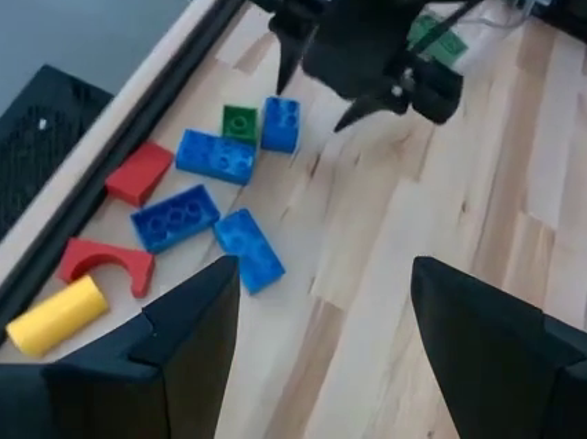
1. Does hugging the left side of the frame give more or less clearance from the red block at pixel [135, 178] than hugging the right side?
Less.
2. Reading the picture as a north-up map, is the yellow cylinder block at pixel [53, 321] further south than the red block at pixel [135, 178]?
Yes.
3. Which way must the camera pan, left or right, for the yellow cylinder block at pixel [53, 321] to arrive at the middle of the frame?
Left.
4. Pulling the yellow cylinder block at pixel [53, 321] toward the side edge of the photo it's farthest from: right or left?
Right.
